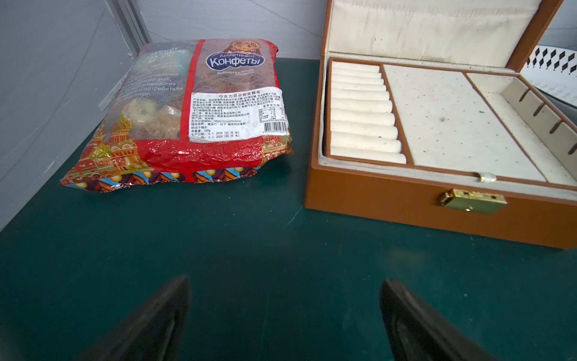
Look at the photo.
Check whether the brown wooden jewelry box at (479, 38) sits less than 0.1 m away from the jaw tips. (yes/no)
no
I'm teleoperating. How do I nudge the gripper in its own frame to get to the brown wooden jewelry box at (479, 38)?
0.226 m right, 0.114 m up, 0.212 m forward
